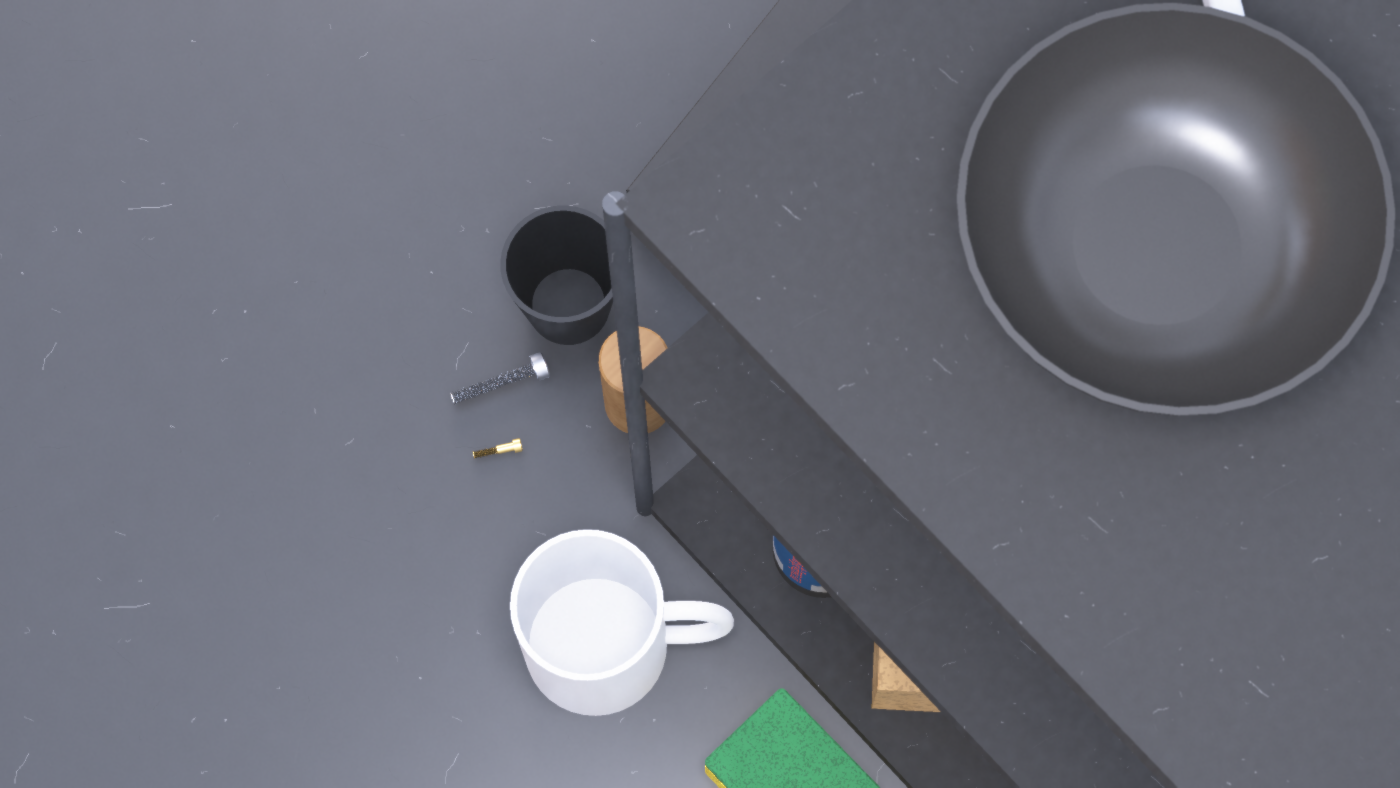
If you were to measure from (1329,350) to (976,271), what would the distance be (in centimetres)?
13.1

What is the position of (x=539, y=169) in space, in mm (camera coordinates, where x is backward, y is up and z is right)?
(-1628, 130, -93)

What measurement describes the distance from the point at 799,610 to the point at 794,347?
48.6cm

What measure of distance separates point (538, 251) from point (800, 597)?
0.244m

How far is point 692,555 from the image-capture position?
5.109ft

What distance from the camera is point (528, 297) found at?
5.218 ft

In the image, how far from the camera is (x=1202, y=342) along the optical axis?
1068mm

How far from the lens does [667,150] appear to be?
1581 millimetres

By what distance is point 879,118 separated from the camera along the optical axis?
110.0 cm

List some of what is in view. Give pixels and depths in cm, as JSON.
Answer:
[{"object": "bowl", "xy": [1175, 209], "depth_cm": 108.5}]

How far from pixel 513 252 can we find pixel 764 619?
0.245m

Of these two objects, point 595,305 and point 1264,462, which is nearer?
point 1264,462

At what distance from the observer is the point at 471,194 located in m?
1.624

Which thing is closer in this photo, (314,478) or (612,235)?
(612,235)

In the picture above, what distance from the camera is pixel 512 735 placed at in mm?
1537

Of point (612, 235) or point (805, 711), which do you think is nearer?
point (612, 235)

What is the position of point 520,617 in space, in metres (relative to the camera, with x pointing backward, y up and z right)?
(-1.476, -0.118, -0.095)

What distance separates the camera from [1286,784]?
1.027m
